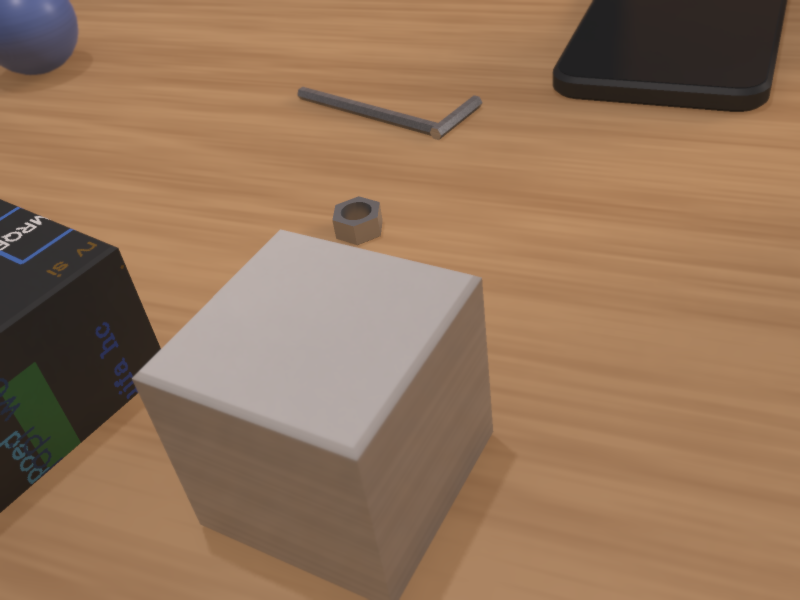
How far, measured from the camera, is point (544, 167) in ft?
0.836

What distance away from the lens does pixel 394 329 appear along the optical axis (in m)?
0.141

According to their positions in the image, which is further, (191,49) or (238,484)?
(191,49)

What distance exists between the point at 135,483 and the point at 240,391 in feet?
0.200

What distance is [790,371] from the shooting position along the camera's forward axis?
0.182 meters

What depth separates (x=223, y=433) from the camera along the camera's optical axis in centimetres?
13.8

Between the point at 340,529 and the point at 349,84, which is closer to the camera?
the point at 340,529

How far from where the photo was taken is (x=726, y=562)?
0.151 metres

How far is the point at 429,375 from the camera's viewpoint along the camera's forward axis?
14.0 cm

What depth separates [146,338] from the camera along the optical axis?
19.7 centimetres

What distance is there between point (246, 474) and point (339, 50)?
0.764 feet

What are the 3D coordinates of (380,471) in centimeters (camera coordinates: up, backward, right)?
(-2.7, -13.1, -0.3)

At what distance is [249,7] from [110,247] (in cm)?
23.7

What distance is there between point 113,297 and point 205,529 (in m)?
0.055

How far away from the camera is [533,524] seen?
16.1cm

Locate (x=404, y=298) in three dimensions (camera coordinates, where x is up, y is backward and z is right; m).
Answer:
(0.000, -0.147, 0.001)

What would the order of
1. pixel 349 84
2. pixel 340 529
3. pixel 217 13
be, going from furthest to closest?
pixel 217 13 > pixel 349 84 > pixel 340 529
